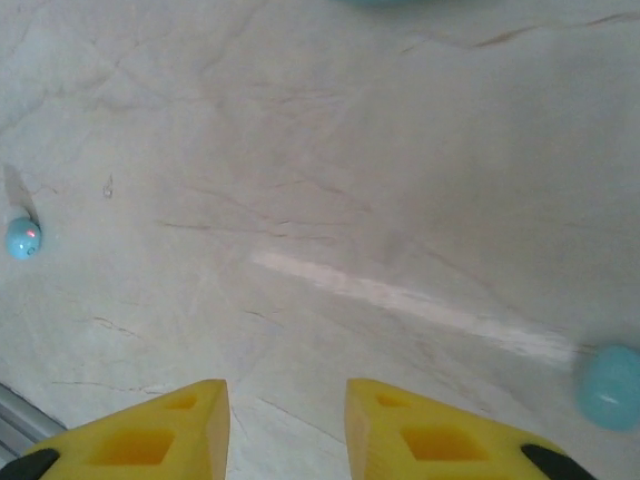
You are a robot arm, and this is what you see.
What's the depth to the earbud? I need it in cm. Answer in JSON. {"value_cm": 22.2}
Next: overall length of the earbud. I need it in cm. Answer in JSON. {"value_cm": 2.8}
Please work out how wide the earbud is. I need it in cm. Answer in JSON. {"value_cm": 1.7}
